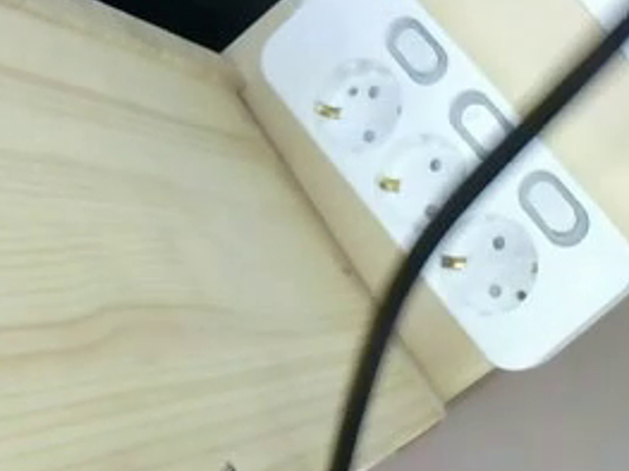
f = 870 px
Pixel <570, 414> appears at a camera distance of 39 cm.
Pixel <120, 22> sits 34 cm from the camera.
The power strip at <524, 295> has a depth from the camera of 31 cm.
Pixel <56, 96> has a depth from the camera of 26 cm.
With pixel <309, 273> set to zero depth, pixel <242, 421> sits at -11 cm.
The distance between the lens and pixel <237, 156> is 36 cm.
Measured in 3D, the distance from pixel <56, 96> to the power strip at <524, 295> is 18 cm.
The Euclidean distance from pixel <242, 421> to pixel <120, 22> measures 18 cm.
